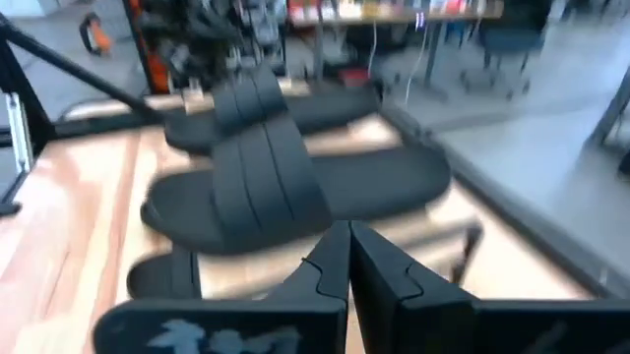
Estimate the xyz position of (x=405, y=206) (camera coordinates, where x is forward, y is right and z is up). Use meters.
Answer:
(0.268, 0.074, -0.024)

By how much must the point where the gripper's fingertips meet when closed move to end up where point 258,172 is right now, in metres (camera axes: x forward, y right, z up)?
(0.128, -0.054, 0.023)

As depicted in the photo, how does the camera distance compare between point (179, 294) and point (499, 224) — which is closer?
point (179, 294)

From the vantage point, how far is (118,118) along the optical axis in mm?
696

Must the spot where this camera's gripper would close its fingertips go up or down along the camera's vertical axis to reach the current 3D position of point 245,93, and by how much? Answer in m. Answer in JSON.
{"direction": "up", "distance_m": 0.111}

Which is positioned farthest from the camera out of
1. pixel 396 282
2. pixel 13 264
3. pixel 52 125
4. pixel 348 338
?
pixel 52 125

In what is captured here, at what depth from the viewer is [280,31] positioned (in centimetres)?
202.9

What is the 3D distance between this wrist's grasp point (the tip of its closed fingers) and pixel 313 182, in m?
0.130

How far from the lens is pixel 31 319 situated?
353mm

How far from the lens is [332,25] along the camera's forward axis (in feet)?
7.054

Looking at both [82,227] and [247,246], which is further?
[82,227]

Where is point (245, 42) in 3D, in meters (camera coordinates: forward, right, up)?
(0.549, -0.123, 0.235)

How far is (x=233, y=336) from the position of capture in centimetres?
3.5

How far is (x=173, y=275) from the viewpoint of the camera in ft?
1.267

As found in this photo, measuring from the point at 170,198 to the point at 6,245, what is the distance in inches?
14.27

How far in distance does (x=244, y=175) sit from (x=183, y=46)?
1.287 ft

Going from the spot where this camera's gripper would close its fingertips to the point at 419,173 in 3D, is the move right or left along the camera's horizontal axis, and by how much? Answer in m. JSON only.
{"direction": "right", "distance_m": 0.085}

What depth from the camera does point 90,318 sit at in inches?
13.98

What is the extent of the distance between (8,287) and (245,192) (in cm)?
37.5

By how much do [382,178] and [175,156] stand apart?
471 mm

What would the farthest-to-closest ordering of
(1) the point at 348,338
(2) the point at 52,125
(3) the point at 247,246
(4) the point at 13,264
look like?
(2) the point at 52,125, (4) the point at 13,264, (1) the point at 348,338, (3) the point at 247,246

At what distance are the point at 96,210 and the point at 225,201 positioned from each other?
38.3 cm

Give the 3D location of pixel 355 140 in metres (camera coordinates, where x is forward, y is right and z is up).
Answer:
(0.686, 0.084, 0.083)

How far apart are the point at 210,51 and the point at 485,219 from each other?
52.7 centimetres

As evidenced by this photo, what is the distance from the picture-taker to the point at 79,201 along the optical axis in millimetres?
511

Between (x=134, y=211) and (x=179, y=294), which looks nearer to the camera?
(x=179, y=294)

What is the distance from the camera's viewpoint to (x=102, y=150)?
0.628 meters
